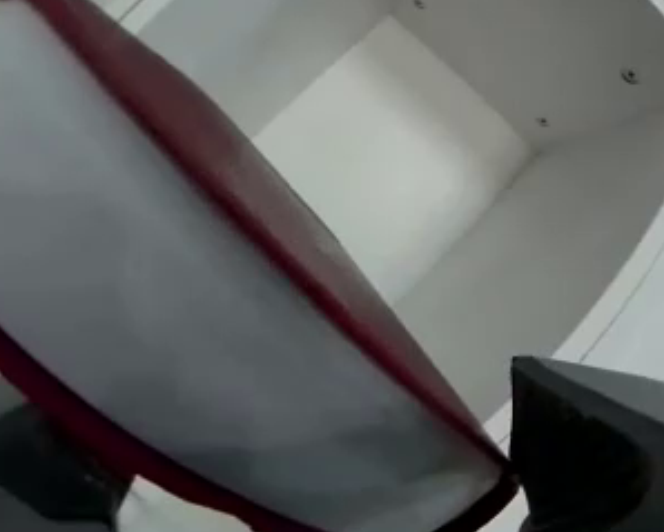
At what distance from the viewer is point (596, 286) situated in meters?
0.145

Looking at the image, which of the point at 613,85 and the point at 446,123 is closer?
the point at 613,85

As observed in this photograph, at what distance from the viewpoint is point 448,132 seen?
0.353 metres

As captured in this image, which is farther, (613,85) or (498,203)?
(498,203)

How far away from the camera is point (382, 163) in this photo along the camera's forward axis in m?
0.361

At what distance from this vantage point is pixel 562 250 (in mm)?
190

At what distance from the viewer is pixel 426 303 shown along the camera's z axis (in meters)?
0.312

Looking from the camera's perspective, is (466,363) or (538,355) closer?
(538,355)

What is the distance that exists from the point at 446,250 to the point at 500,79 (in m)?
0.196

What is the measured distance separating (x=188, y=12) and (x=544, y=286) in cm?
25.8

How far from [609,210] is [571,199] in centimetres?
5.2

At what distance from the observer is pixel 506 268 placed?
23.6 cm

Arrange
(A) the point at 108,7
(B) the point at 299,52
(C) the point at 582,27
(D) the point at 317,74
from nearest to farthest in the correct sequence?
(A) the point at 108,7
(C) the point at 582,27
(B) the point at 299,52
(D) the point at 317,74

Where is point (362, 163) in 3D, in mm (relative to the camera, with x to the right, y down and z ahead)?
(34, -114, 362)

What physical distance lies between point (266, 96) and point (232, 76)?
74mm

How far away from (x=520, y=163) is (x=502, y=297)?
0.722 feet

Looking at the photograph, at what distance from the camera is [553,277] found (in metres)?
0.181

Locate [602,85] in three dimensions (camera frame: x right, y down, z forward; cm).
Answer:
(21.9, -13.3, 20.0)

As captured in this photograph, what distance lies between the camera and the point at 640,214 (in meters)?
0.143

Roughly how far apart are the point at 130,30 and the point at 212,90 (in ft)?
0.322

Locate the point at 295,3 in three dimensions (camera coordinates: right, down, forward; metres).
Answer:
(-0.027, -0.194, 0.202)

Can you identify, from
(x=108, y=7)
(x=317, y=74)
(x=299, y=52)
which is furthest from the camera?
(x=317, y=74)

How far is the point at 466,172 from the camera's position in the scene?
0.357 metres
